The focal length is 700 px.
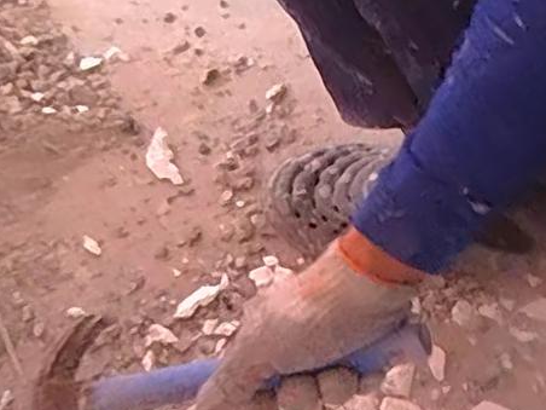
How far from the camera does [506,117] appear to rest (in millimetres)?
370

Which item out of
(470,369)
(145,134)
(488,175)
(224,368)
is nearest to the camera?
(488,175)

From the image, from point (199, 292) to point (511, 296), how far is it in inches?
12.53

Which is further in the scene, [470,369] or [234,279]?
[234,279]

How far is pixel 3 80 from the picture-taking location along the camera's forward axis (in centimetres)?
88.5

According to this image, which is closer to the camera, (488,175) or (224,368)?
(488,175)

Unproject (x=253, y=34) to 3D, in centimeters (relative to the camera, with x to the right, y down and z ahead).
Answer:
(-1.9, -20.8, 88.4)

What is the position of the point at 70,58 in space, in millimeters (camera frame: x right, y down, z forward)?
(-237, -176, 918)

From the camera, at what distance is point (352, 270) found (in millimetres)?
411

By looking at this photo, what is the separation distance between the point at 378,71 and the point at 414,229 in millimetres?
164

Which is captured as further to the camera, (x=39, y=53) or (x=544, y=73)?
(x=39, y=53)

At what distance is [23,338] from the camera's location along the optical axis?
0.762 metres

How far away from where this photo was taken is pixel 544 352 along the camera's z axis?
0.621 meters

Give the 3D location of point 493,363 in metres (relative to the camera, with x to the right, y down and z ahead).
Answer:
(0.207, 0.149, 0.622)

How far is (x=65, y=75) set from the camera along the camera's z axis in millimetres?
901

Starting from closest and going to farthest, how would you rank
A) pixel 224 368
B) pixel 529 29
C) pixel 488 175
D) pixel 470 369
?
pixel 529 29 < pixel 488 175 < pixel 224 368 < pixel 470 369

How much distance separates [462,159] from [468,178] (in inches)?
0.47

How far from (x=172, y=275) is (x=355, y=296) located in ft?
1.234

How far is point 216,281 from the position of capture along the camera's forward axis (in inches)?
29.26

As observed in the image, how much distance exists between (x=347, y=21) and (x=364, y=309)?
0.201 meters

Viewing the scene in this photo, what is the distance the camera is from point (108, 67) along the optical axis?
0.905 m

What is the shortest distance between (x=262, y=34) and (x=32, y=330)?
0.425m

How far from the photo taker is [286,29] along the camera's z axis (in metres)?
0.873
